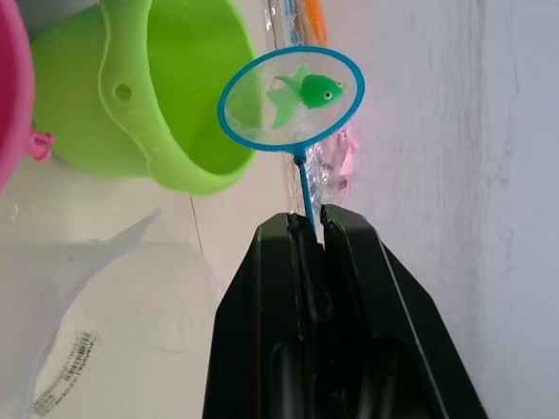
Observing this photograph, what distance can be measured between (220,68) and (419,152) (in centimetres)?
43.4

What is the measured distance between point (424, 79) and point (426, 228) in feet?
0.79

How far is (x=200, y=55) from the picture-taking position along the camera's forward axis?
232 mm

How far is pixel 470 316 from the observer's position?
26.79 inches

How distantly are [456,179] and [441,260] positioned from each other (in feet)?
0.50

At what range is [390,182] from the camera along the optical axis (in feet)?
2.05

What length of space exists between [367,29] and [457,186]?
10.74 inches

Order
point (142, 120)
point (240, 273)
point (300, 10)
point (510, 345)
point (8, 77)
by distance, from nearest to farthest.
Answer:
point (240, 273) → point (8, 77) → point (142, 120) → point (300, 10) → point (510, 345)

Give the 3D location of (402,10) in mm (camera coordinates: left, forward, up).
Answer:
(-169, 504, 274)

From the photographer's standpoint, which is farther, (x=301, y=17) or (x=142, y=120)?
(x=301, y=17)

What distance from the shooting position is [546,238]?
1.850ft

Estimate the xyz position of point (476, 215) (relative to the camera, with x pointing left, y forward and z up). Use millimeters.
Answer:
(-308, 581, -9)

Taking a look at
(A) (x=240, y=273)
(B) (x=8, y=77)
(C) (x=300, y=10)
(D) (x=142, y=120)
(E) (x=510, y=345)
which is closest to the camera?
(A) (x=240, y=273)

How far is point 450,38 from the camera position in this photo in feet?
1.66

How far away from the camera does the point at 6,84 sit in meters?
0.11

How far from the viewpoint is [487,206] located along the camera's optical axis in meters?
0.57

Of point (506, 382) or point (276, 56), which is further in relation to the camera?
point (506, 382)

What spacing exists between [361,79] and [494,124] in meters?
0.44

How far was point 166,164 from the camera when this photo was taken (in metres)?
0.17

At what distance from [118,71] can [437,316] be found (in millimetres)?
147

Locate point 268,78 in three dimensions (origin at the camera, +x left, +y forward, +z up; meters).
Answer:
(0.006, 0.184, 0.065)

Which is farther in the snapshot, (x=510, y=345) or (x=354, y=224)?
(x=510, y=345)

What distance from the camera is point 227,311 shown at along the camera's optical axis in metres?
0.06
